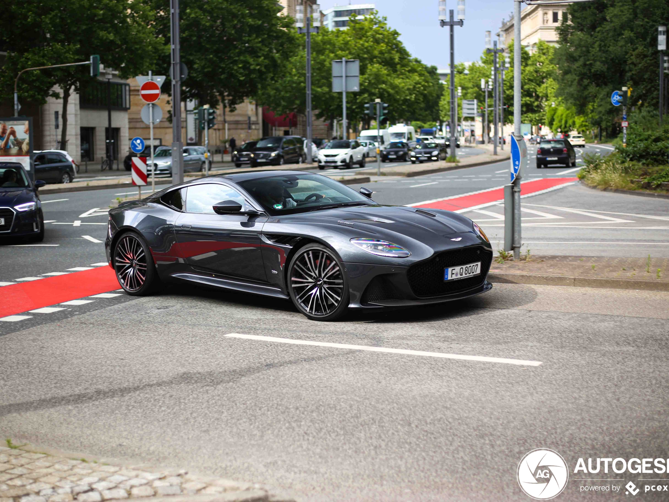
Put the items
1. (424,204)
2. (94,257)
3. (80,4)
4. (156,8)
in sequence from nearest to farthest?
(94,257)
(424,204)
(80,4)
(156,8)

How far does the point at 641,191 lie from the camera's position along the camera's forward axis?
2432 centimetres

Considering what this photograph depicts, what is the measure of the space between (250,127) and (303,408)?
71.3 meters

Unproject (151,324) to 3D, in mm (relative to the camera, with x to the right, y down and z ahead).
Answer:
(-1620, 649, 7879)

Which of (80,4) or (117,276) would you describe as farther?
(80,4)

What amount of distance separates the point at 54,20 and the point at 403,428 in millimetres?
42318

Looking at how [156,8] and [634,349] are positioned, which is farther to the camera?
[156,8]

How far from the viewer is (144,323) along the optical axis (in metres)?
7.91

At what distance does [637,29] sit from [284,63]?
24.0m

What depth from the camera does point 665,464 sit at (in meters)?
4.03

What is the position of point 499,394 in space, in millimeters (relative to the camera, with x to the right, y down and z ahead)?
(975, 848, 5255)

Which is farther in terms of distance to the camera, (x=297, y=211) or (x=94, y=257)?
(x=94, y=257)

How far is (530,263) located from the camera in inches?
415

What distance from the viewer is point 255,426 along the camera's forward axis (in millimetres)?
4760

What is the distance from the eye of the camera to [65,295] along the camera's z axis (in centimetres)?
958

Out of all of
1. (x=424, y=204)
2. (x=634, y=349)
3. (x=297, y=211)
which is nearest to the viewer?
(x=634, y=349)

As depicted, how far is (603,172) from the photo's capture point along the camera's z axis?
89.4 ft

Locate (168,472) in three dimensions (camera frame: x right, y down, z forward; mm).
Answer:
(-736, 983, 3942)

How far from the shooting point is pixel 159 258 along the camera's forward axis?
922cm

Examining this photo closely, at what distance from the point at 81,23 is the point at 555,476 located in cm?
4356

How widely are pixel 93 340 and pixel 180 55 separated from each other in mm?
48347

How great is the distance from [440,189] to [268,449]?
83.3ft

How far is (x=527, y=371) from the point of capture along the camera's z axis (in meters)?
5.80
